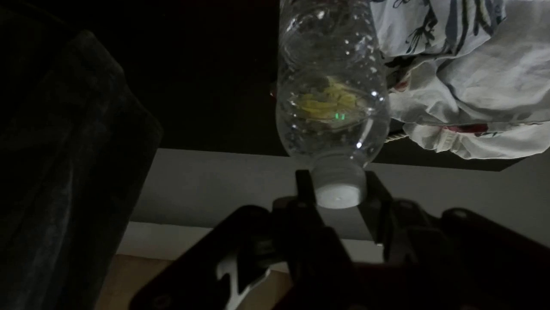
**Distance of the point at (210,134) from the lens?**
0.698 metres

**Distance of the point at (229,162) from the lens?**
0.933 metres

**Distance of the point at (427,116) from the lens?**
0.502 metres

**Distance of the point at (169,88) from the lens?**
0.540 metres

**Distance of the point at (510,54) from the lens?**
0.351 metres

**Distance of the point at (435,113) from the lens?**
0.479 metres

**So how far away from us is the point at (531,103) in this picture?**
0.398 metres

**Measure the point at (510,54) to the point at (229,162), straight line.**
0.719 metres

